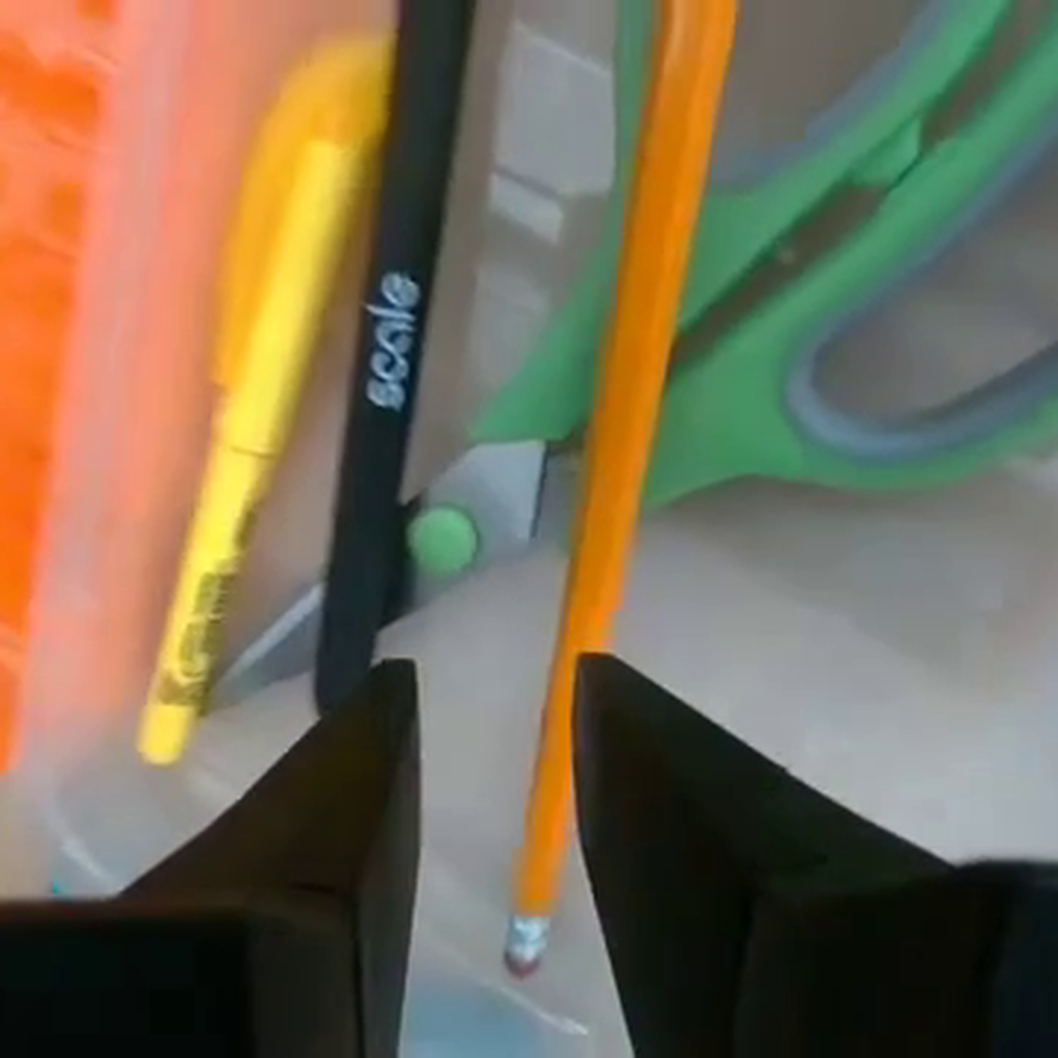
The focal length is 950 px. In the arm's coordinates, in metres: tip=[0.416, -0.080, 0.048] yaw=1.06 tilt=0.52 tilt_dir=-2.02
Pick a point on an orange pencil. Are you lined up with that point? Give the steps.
Orange pencil: at (653, 210)
Where the gripper would land: (581, 591)
Gap right in the picture ≈ 0.006 m
Gap up in the picture ≈ 0.051 m
Picture right, in the arm's axes = (cos(yaw), sin(yaw)) = (cos(1.06), sin(1.06)) = (0.489, 0.872)
Picture up, in the arm's axes = (-sin(yaw), cos(yaw)) = (-0.872, 0.489)
Move = gap right * picture right + gap up * picture up = 0.006 * (0.489, 0.872) + 0.051 * (-0.872, 0.489) = (-0.042, 0.030) m
Goal = tip + move = (0.416, -0.080) + (-0.042, 0.030) = (0.374, -0.050) m
Distance to move = sqrt((-0.042)^2 + 0.030^2) = 0.052 m
Lined up (within 0.02 m)? 0.052 >= 0.02, so no
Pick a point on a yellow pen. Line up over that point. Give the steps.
Yellow pen: at (312, 157)
Where the gripper would land: (581, 591)
Gap right in the picture ≈ -0.043 m
Gap up in the picture ≈ 0.056 m
Picture right, in the arm's axes = (cos(yaw), sin(yaw)) = (cos(1.06), sin(1.06)) = (0.489, 0.872)
Picture up, in the arm's axes = (-sin(yaw), cos(yaw)) = (-0.872, 0.489)
Move = gap right * picture right + gap up * picture up = -0.043 * (0.489, 0.872) + 0.056 * (-0.872, 0.489) = (-0.070, -0.010) m
Goal = tip + move = (0.416, -0.080) + (-0.070, -0.010) = (0.346, -0.090) m
Distance to move = sqrt((-0.070)^2 + (-0.010)^2) = 0.071 m
Already lined up (within 0.02 m)? 0.071 >= 0.02, so no
